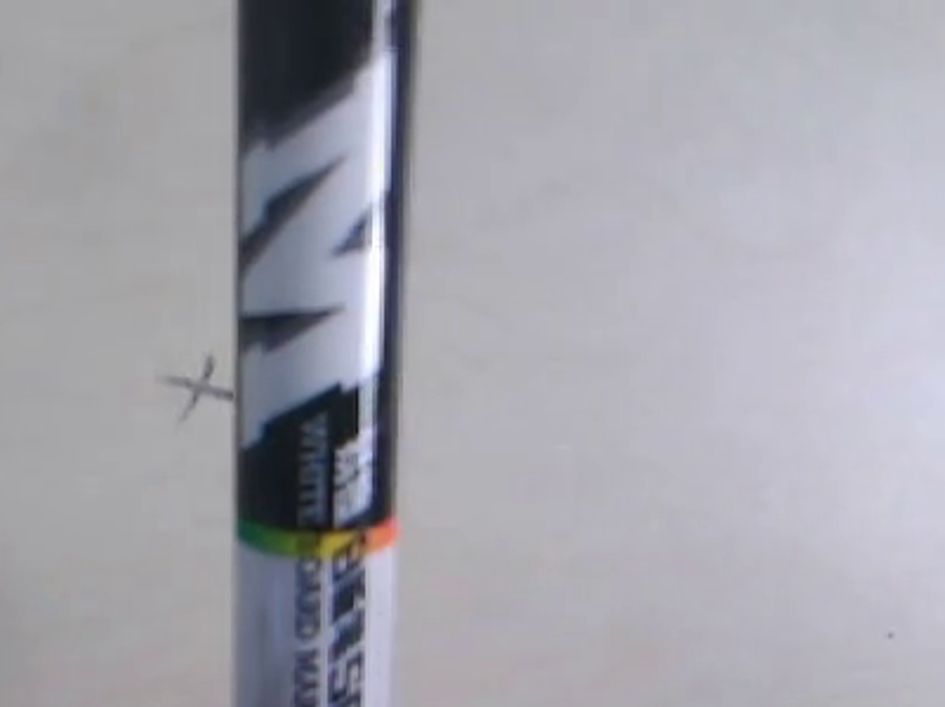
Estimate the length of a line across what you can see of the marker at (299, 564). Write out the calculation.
Real size ≈ 1.4 cm
Edges: (237, 564), (393, 566)
Size in the image = √((393 - 237)² + (566 - 564)²) = 156 px
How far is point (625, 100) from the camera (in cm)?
14.6
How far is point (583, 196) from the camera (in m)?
0.148
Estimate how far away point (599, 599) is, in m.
0.166
